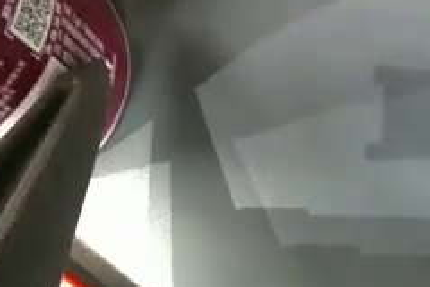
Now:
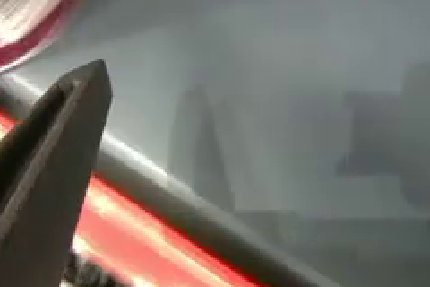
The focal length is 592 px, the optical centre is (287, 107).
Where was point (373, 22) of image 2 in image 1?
out of view
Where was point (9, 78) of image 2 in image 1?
hidden
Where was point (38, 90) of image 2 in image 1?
hidden
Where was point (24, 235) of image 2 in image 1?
on the gripper
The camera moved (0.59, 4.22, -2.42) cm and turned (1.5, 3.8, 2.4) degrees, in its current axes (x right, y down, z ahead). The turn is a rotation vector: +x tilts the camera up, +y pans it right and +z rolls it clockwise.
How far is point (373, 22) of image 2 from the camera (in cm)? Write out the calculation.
Match in image 1: out of view, so can't triangulate
Estimated depth: about 18.4 cm
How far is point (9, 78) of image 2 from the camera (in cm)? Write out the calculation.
Match in image 1: hidden, so can't triangulate
Estimated depth: about 17.1 cm
